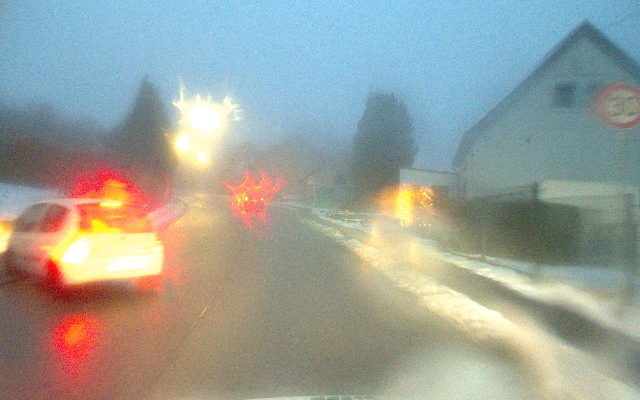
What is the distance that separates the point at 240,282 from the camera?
982 centimetres

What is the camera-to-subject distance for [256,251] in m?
14.9

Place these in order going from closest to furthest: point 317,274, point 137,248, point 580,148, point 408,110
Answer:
1. point 137,248
2. point 317,274
3. point 580,148
4. point 408,110

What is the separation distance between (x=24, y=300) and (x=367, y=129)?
33629mm

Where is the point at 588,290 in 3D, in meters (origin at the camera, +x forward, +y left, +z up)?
(8.15, -3.98, -1.35)

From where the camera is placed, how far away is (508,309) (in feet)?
23.9

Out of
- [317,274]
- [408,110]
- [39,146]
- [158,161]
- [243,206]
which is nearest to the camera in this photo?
[317,274]

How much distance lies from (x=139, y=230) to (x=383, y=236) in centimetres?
1392

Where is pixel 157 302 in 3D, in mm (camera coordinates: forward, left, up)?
(7824, 2436, -1468)

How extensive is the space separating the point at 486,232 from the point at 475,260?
72 centimetres

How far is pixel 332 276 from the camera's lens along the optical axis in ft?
35.2

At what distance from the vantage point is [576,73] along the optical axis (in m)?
23.0

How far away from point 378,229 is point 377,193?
16.4 m

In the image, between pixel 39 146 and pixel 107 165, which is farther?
pixel 107 165

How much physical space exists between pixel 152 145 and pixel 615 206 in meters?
41.0

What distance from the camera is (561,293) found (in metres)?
8.34

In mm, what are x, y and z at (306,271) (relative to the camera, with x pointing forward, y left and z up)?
(11373, 391, -1495)

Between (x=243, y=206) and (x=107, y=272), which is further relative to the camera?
(x=243, y=206)

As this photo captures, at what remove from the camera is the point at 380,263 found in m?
12.3

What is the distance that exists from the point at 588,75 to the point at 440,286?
707 inches

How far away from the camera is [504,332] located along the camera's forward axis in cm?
603

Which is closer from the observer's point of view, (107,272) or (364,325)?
(364,325)

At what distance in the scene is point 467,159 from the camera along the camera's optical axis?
28688mm
